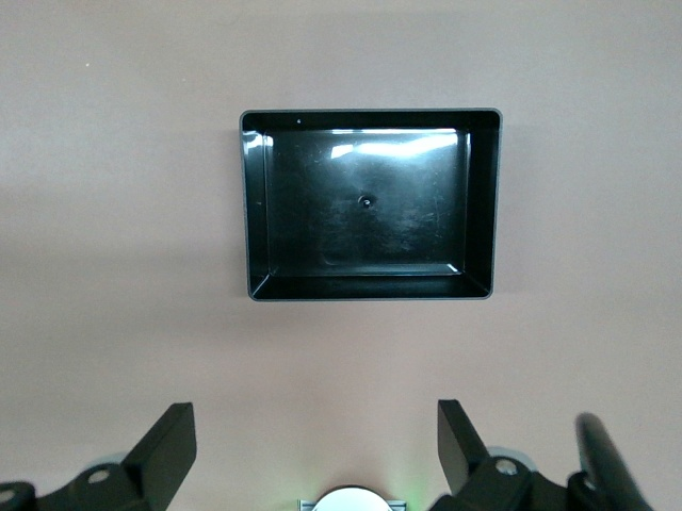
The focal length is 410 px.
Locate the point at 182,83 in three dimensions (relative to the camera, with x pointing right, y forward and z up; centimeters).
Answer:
(-23.5, 59.7, 25.3)

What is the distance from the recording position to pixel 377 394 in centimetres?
68.3

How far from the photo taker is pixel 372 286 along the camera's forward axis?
0.610 metres

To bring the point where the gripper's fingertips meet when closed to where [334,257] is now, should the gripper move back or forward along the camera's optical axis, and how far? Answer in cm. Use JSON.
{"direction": "forward", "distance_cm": 47.8}

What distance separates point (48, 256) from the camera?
0.648 meters

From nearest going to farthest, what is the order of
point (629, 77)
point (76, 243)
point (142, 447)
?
point (142, 447), point (629, 77), point (76, 243)

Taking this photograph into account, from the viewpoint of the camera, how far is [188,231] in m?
0.639

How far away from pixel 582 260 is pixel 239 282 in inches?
21.11

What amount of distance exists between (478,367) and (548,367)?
0.113 metres

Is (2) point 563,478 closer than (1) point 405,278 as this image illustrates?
No

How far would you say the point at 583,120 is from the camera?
0.595 m

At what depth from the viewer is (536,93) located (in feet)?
1.936

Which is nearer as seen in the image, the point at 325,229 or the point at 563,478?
the point at 325,229

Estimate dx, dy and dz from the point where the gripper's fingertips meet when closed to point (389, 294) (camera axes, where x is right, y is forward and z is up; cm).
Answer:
(7.6, 42.3, 0.7)

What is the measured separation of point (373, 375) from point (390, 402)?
0.189 feet

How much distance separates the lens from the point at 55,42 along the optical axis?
0.589 metres

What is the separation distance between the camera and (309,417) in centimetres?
69.3

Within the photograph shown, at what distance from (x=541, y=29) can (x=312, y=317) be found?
0.538 metres

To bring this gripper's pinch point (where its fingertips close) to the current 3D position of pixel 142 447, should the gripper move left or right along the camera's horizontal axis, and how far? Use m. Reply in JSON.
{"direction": "left", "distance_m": 0.047}

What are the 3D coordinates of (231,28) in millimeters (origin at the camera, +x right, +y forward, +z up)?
(-159, 582, 326)

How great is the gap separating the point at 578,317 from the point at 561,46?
1.336 ft

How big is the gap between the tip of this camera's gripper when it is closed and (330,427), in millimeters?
580

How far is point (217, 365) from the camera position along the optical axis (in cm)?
68.0

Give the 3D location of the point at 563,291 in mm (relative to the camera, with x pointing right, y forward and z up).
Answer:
(345, 644, -53)

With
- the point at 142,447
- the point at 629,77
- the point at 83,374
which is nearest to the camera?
the point at 142,447

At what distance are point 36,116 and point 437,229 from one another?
2.047 feet
